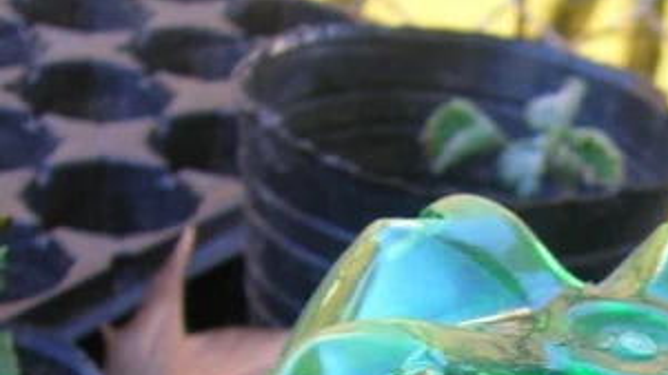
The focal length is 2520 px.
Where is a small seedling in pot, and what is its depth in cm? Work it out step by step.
Location: (529, 151)
Edges: (422, 134), (622, 156)
Apparent span = √((622 - 422)² + (156 - 134)²) = 201 px
Physical span ≈ 5.0 cm
Depth = focal length × physical span / apparent span = 2520 × 5.0 / 201 = 62.7 cm
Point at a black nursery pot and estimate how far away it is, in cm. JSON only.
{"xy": [380, 167], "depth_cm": 66.1}
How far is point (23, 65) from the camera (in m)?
0.705
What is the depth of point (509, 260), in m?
0.410
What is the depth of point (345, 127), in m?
0.645
